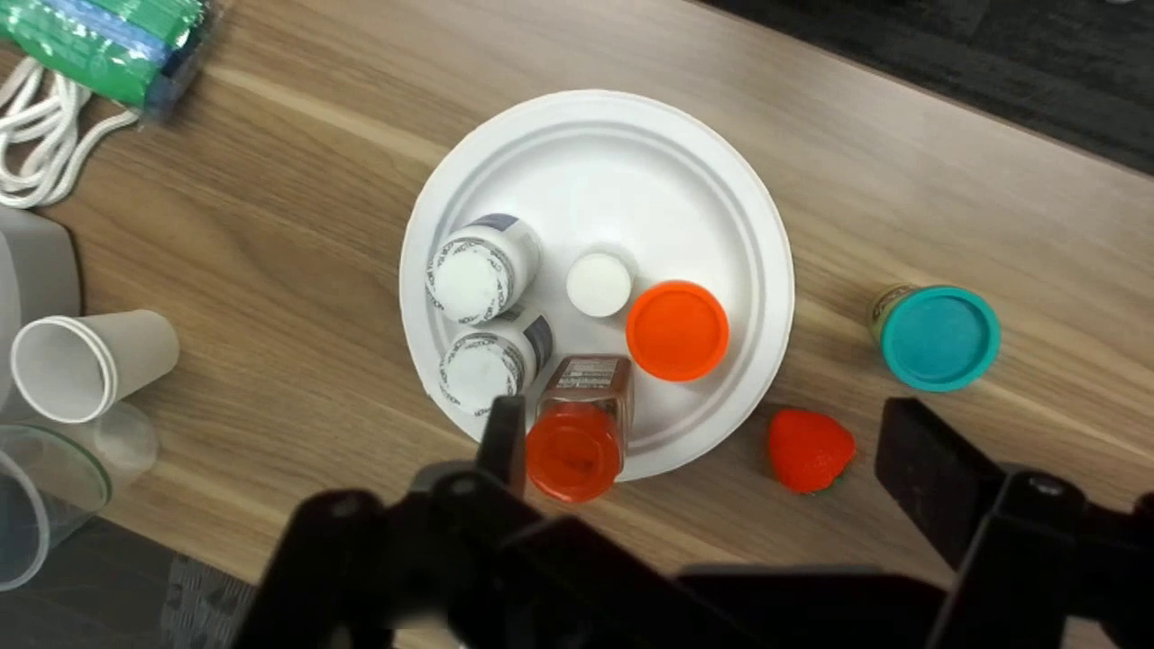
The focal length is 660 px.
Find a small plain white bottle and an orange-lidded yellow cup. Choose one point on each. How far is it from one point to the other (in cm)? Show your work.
Small plain white bottle: at (599, 285), depth ≈ 32.4 cm
Orange-lidded yellow cup: at (675, 331), depth ≈ 32.8 cm
Offset in the image plane ≈ 4.4 cm
Depth offset = 32.8 - 32.4 = 0.4 cm
Distance = √(offset in the image plane² + depth offset²) = √(4.4² + 0.4²) = 4.4 cm
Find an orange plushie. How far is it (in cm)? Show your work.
Location: (810, 450)
Edge pixels: (767, 443), (849, 463)
Apparent size = √((849 - 767)² + (463 - 443)²) = 84 px
True size ≈ 4.2 cm
Distance from the camera = focal length · true size / apparent size = 660 · 4.2 / 84 = 33.0 cm
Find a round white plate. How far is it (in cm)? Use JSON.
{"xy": [622, 180], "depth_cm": 36.3}
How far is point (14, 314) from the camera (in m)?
0.383
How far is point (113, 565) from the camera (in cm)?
158.8
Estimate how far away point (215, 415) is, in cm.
43.9
